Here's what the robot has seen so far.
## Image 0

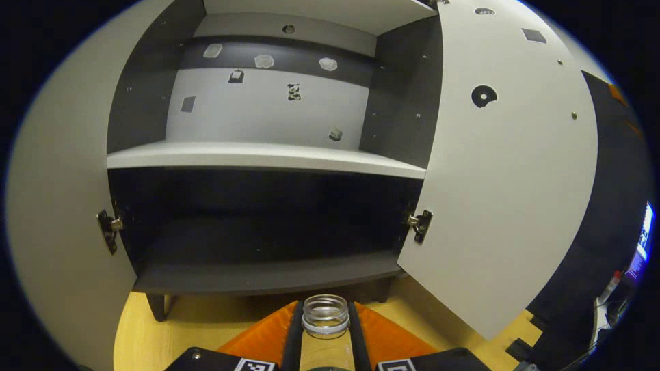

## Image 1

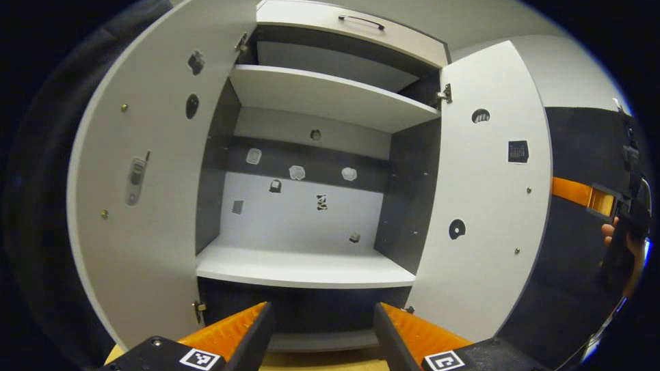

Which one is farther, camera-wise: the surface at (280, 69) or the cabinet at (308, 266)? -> The cabinet at (308, 266).
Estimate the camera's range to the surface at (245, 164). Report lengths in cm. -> 58.8 centimetres.
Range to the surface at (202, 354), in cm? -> 5.2 centimetres.
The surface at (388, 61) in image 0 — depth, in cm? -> 44.3 centimetres.
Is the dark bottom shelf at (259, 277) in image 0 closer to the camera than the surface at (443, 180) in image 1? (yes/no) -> Yes.
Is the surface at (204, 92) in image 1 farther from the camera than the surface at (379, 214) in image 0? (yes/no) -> No.
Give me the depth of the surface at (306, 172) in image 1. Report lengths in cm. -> 62.4 centimetres.
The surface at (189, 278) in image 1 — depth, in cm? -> 26.4 centimetres.
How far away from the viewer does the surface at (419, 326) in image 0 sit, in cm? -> 34.0 centimetres.
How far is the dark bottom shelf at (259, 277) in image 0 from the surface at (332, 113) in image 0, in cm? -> 43.6 centimetres.
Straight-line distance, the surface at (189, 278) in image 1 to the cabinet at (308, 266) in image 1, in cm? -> 25.2 centimetres.
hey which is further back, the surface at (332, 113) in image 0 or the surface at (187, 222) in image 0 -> The surface at (332, 113) in image 0.
